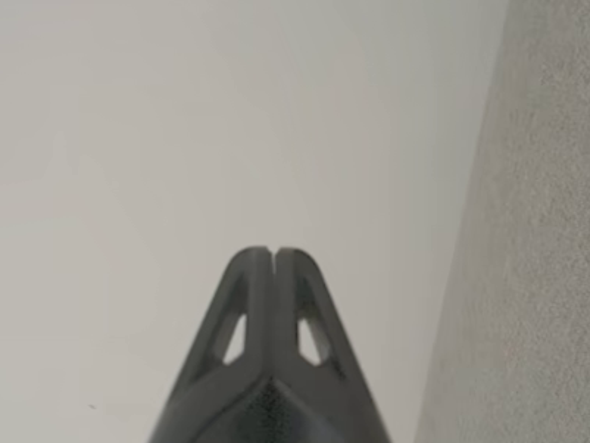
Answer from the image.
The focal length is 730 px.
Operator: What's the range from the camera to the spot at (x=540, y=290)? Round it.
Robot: 31 cm
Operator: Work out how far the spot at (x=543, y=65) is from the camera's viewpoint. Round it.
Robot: 30 cm
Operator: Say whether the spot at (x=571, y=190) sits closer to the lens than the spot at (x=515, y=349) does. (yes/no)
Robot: yes
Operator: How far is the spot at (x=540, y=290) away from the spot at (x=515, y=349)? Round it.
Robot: 4 cm
